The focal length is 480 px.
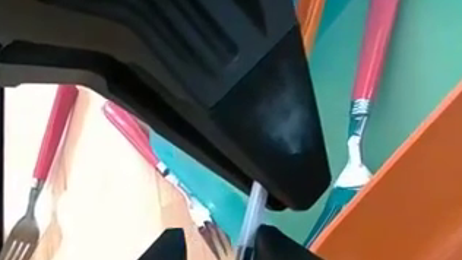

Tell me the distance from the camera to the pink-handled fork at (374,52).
278mm.
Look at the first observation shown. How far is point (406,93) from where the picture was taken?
273mm.
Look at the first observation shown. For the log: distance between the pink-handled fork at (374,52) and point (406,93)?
29mm.
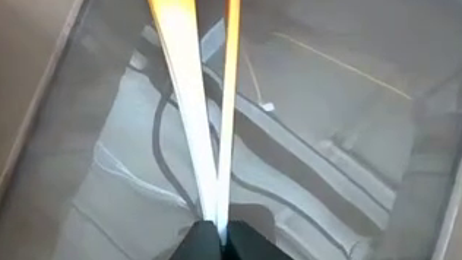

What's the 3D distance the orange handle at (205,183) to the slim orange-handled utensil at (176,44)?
38mm.
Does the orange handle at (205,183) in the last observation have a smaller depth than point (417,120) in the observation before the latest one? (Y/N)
Y.
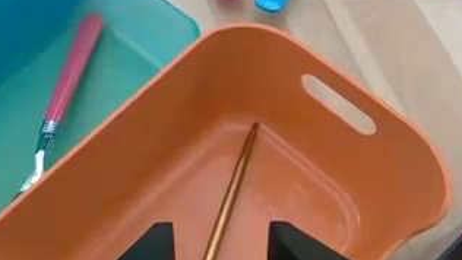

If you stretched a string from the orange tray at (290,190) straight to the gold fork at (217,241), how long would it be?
57mm.
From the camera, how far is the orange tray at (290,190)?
299mm.
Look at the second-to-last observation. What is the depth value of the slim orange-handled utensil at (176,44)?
130mm.
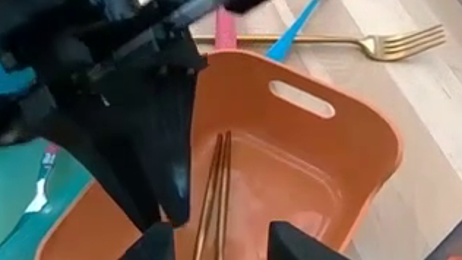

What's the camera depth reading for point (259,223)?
339mm.
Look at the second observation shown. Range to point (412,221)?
129mm.
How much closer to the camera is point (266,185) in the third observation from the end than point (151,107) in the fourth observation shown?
76mm.
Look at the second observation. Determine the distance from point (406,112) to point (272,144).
37mm.
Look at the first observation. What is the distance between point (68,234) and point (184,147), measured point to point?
303mm.
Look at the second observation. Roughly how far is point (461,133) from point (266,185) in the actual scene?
54mm.
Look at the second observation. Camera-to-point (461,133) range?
135mm.
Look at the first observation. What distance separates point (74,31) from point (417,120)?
217mm.
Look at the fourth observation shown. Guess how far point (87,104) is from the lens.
212mm.
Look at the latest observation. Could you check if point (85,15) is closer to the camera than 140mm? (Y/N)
N.
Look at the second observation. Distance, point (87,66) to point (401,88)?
89mm.
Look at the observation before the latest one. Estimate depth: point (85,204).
254mm.
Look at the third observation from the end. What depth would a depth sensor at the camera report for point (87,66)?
140mm.
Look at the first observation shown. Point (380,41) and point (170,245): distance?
224mm.
